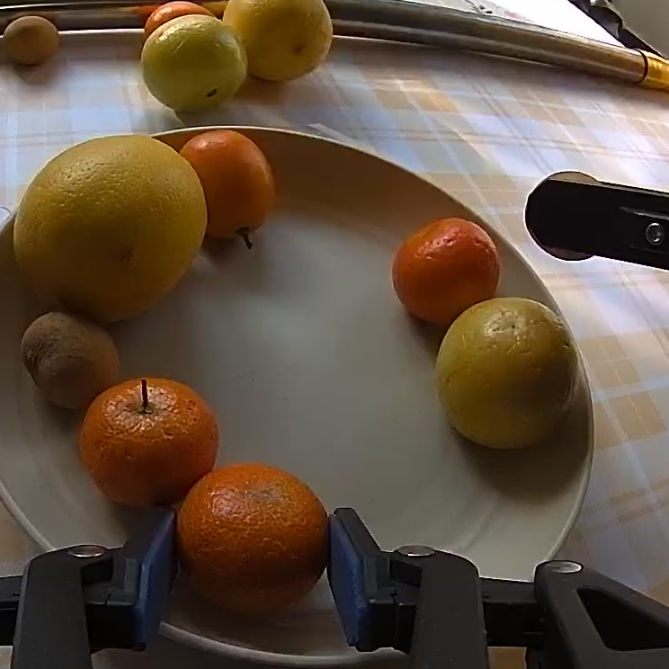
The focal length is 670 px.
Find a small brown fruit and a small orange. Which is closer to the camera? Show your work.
Small brown fruit: pixel (73, 361), depth ~ 17.9 cm
Small orange: pixel (148, 442), depth ~ 15.6 cm
Compare the depths: 15.6 < 17.9
Answer: small orange
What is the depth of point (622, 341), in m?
0.262
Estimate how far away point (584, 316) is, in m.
0.267
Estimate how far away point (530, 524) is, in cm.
17.9
